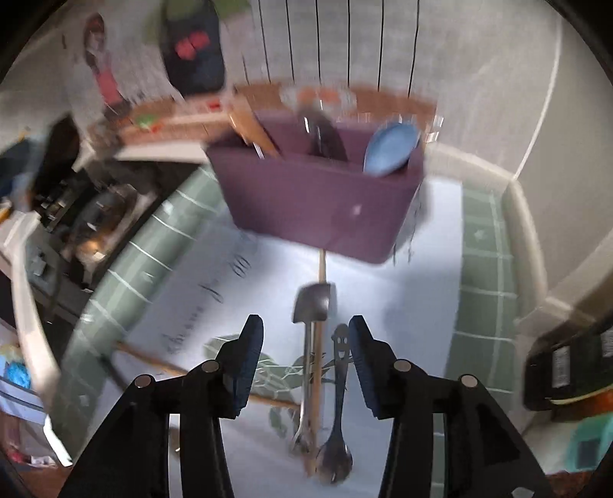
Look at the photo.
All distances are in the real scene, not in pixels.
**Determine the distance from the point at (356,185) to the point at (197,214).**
0.216 m

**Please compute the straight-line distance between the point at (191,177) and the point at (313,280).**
0.243 m

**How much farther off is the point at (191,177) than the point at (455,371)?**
0.146 m

